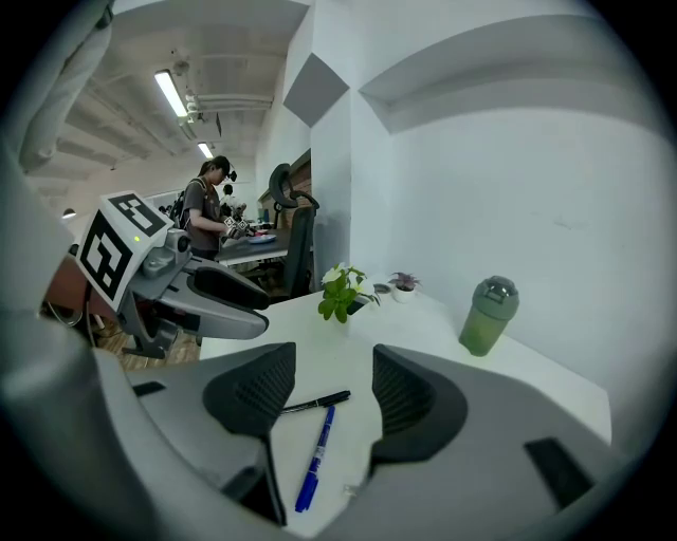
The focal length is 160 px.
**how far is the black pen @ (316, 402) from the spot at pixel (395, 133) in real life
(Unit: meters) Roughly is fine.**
about 0.84m

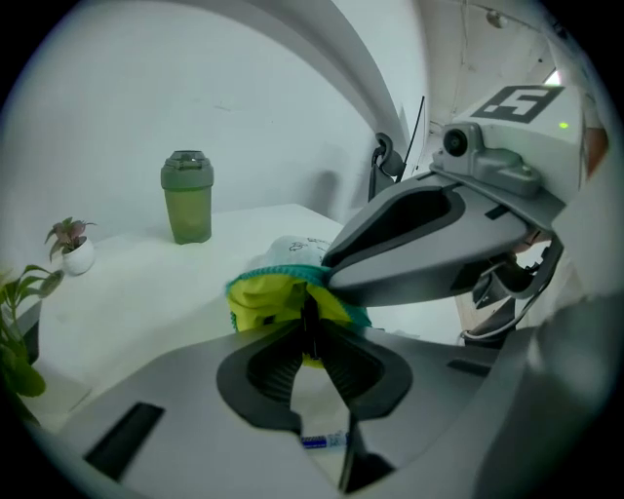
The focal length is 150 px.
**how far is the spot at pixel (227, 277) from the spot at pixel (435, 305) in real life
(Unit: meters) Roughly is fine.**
about 0.37m

